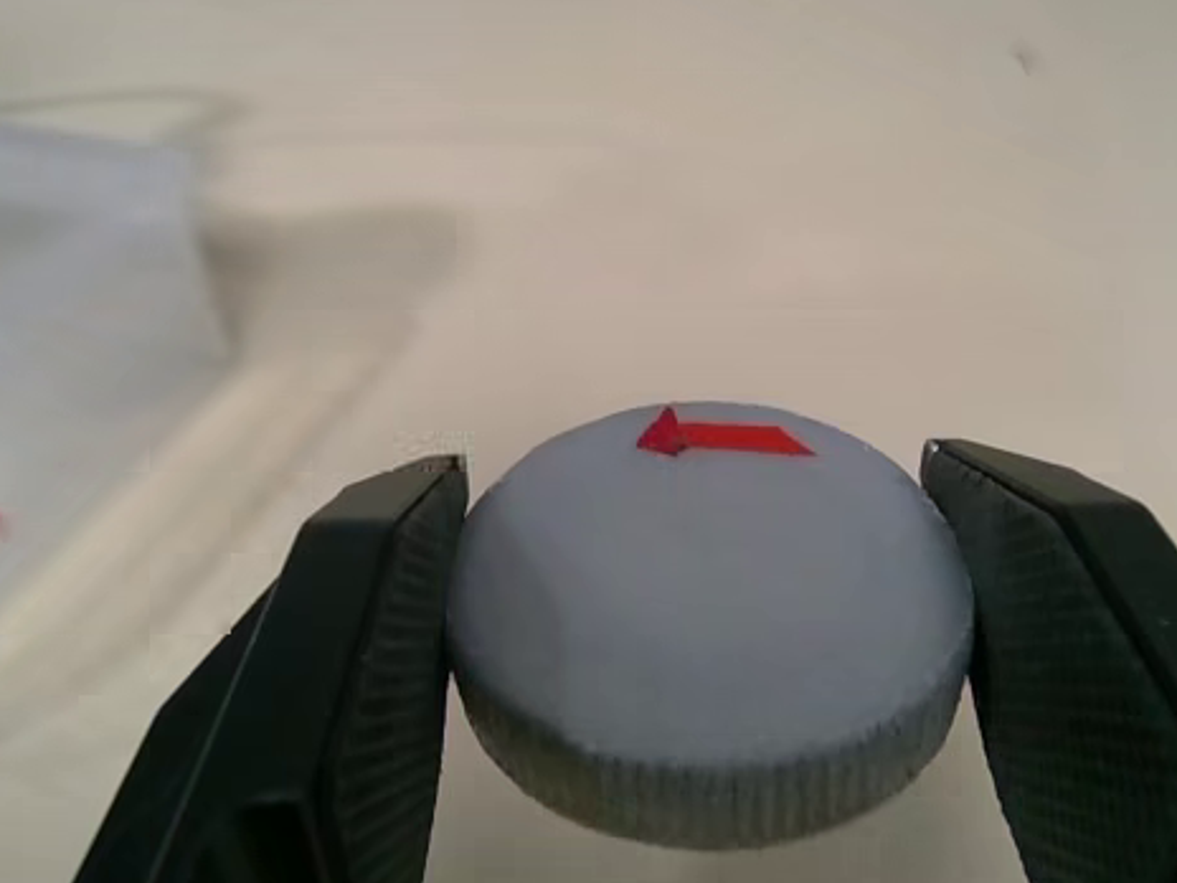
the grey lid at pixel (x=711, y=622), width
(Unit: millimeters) 44 millimeters or so.
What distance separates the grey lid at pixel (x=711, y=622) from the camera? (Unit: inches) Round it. About 3 inches from the camera.
